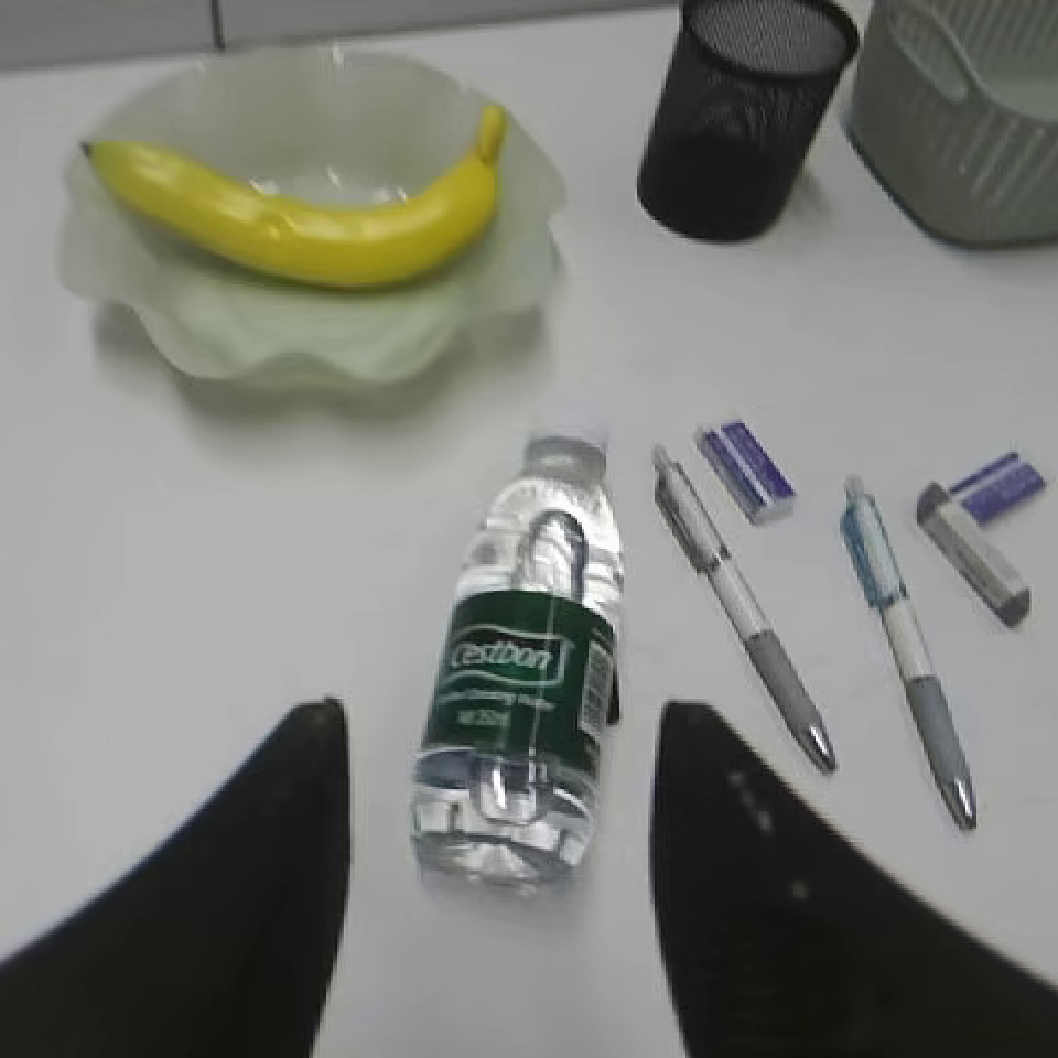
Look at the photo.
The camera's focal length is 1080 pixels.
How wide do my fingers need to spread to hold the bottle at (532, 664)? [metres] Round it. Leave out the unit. 0.06
